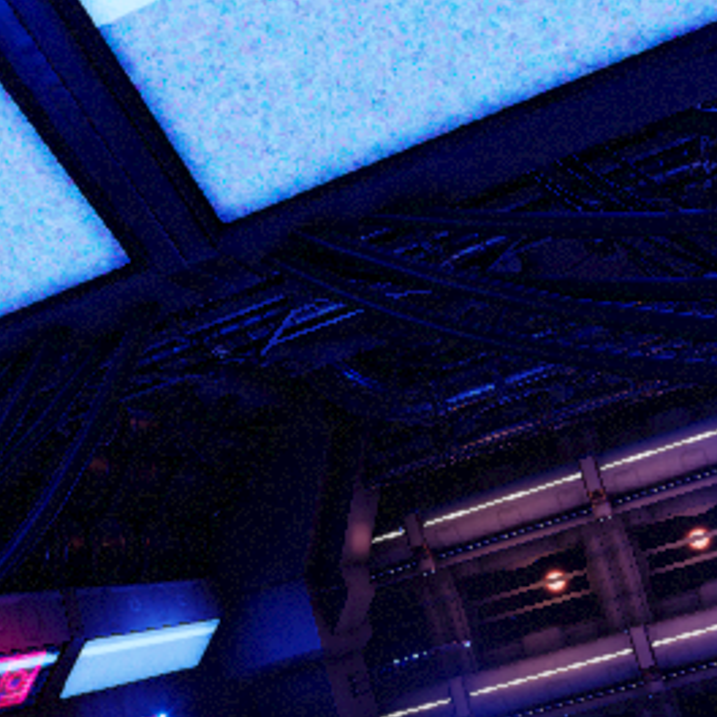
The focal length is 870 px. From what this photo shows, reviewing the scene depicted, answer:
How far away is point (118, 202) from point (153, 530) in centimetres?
1688

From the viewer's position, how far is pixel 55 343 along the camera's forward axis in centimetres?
506

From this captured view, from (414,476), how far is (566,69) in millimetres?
18673

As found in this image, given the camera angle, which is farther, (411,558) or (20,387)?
(411,558)

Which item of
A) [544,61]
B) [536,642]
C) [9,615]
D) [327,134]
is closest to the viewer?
[544,61]

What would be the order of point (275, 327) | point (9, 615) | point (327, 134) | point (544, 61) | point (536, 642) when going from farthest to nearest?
1. point (536, 642)
2. point (9, 615)
3. point (275, 327)
4. point (327, 134)
5. point (544, 61)

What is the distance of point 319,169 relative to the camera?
4379mm

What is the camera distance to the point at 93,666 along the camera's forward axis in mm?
17857

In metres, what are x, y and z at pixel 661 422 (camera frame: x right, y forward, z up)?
(8.05, 22.02, -1.68)

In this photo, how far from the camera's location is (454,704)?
21.9 m

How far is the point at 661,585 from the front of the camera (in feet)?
70.6

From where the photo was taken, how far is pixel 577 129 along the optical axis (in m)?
4.18

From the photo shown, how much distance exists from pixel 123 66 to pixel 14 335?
5.14 ft

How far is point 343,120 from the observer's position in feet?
13.9

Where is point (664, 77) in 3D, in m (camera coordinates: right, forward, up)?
(1.38, 3.90, 1.23)

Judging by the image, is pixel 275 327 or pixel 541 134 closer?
pixel 541 134

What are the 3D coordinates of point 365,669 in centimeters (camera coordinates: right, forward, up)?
(21, 2220, -817)

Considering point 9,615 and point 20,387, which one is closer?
point 20,387

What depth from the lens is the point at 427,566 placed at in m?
23.1

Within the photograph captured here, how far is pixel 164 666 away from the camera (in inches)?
789

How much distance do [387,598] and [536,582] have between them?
440cm

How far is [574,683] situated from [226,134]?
65.1 ft

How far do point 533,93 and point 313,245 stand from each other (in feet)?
4.19
